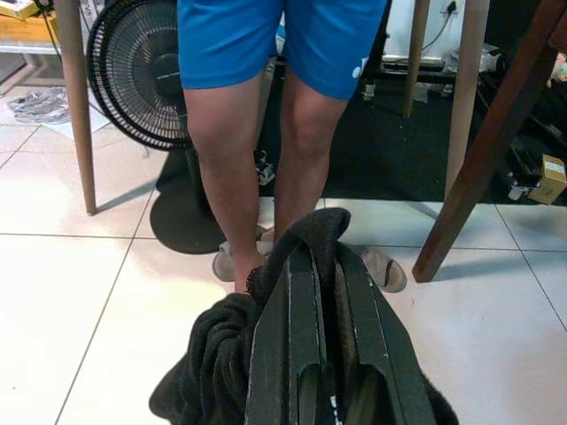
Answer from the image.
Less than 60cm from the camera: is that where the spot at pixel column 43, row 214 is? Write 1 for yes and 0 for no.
0

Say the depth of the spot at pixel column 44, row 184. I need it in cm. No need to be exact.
About 114cm.

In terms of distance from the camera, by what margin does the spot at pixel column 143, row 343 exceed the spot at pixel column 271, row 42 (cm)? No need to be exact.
About 24cm.

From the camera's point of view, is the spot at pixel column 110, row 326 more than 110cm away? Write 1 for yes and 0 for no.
0

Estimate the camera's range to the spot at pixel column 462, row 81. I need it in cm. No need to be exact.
About 81cm.

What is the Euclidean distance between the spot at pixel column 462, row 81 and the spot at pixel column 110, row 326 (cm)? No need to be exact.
About 97cm.

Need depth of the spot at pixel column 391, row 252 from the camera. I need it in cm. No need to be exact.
About 98cm.

